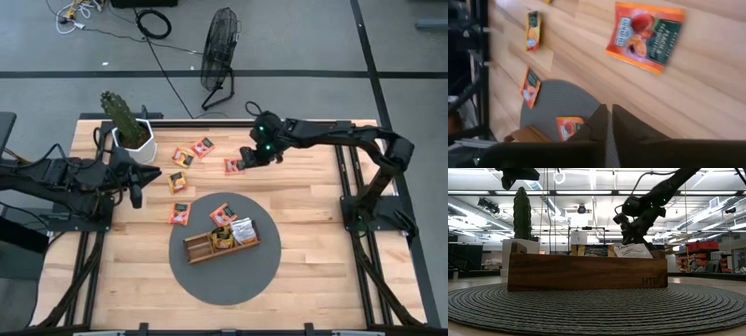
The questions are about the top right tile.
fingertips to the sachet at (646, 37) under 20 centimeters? yes
